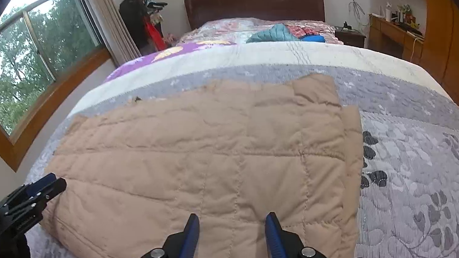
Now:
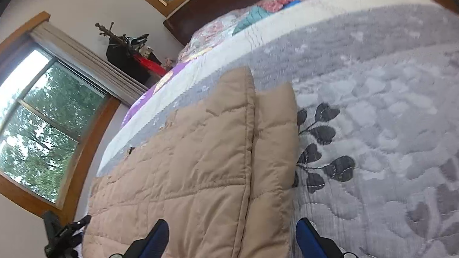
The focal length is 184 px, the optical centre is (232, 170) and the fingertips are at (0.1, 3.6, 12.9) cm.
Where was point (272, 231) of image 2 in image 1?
[357, 206]
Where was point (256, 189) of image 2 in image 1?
[348, 170]
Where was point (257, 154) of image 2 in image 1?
[347, 145]
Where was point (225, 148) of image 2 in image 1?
[333, 129]
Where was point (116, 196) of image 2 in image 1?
[122, 139]
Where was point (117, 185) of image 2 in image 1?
[121, 127]
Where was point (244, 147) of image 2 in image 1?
[344, 136]
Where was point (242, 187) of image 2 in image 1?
[344, 164]
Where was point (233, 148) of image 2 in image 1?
[338, 133]
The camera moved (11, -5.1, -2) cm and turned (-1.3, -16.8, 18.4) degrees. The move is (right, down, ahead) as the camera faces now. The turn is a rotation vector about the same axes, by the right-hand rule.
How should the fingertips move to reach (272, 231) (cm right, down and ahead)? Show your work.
Same point in image 1: (357, 206)
Lens distortion: too large to triangulate
Estimated depth: about 11.1 cm
Right of the camera: about 2.6 cm
Down from the camera: about 3.9 cm
From the fingertips = (right, down, depth) - fingertips = (2.6, 3.9, 11.1) - (0.1, 3.6, 12.9) = (2.5, 0.3, -1.8) cm
Between the fingers? maybe
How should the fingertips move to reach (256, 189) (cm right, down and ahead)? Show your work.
Same point in image 1: (348, 170)
Lens distortion: too large to triangulate
Estimated depth: about 12.3 cm
Right of the camera = (x - centre x) * depth / focal length = (256 - 232) * 12.3 / 184 = 1.6 cm
Down from the camera = (y - centre y) * depth / focal length = (189 - 170) * 12.3 / 184 = 1.3 cm
From the fingertips = (right, down, depth) - fingertips = (1.6, 1.3, 12.3) - (0.1, 3.6, 12.9) = (1.5, -2.3, -0.6) cm
Between the fingers? no
